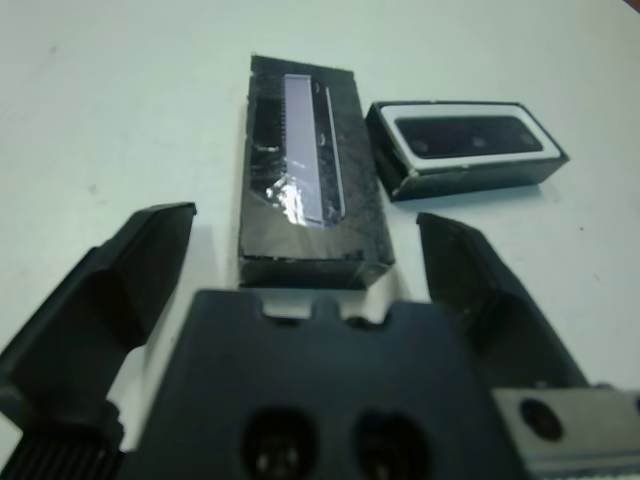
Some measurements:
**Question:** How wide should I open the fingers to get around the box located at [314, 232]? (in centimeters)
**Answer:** About 5.2 cm.

